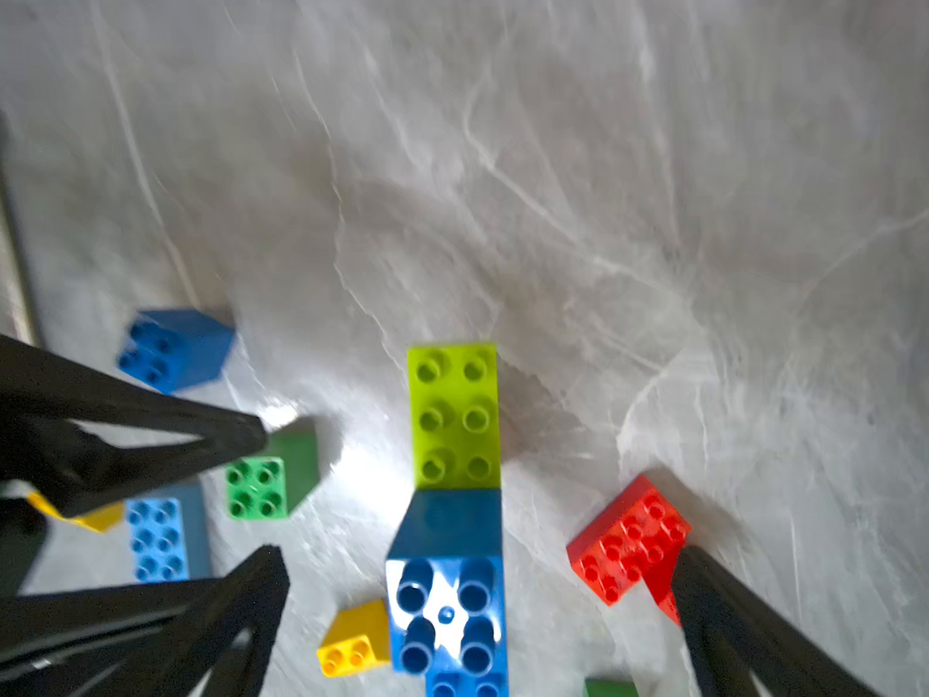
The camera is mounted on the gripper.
Question: Determine whether the top blue brick located at (446,607) is within 1.5 inches of the end-effector fingertips.
Answer: yes

